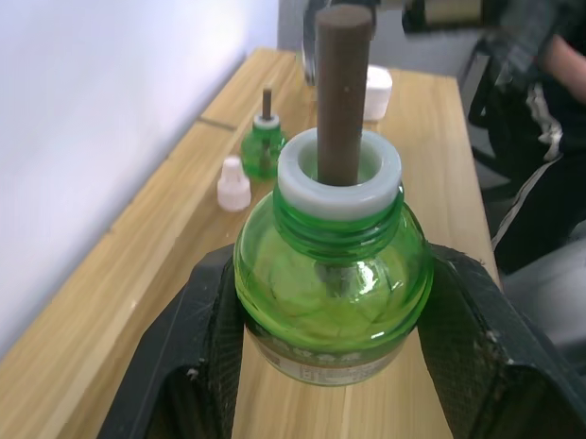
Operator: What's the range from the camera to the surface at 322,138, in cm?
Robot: Somewhere near 6.1 cm.
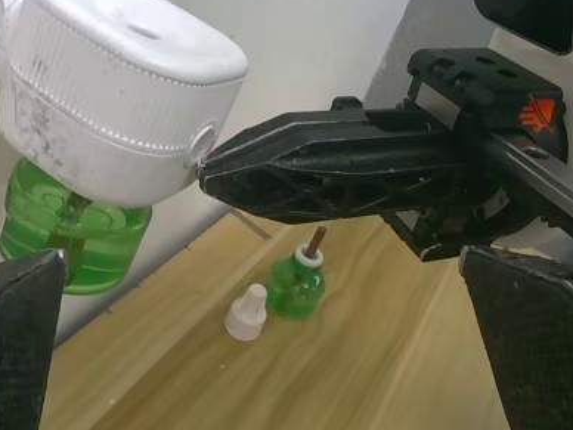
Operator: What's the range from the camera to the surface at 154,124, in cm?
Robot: Somewhere near 12.3 cm.
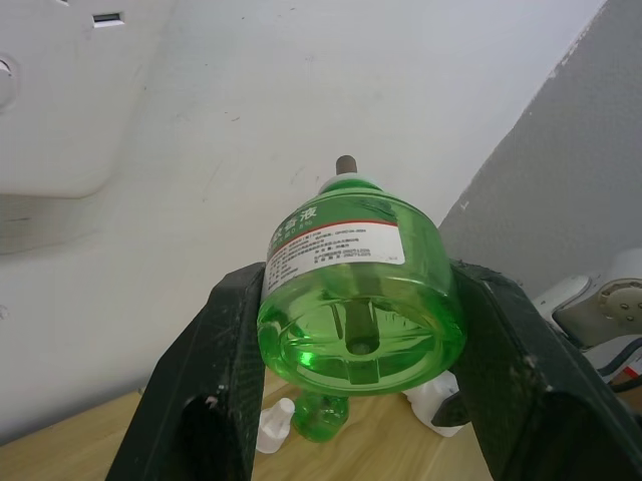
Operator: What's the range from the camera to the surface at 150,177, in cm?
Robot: Somewhere near 19.2 cm.
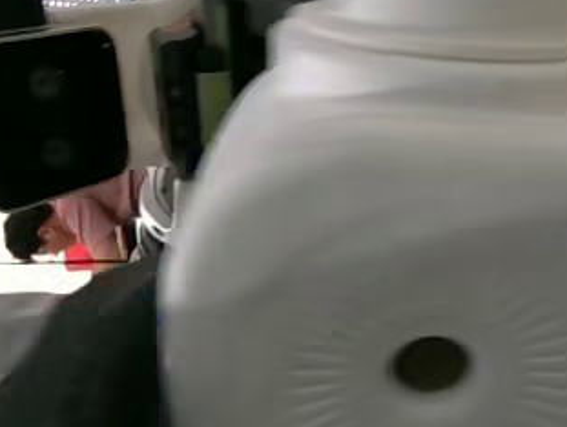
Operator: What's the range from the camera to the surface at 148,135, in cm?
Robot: Somewhere near 20.3 cm.
